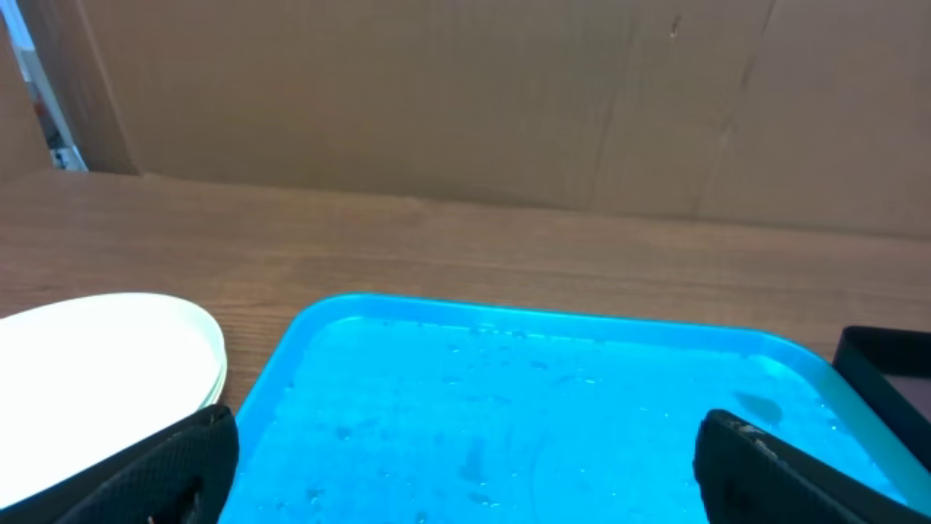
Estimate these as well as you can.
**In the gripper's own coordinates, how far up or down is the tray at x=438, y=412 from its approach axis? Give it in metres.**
0.148 metres down

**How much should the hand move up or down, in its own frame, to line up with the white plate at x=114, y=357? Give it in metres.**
0.126 metres down

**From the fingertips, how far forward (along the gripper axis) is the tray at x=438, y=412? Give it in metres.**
around 0.160 metres

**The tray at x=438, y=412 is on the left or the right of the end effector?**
left

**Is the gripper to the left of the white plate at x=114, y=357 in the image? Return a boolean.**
false

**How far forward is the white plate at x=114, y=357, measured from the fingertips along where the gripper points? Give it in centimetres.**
around 18.7 centimetres

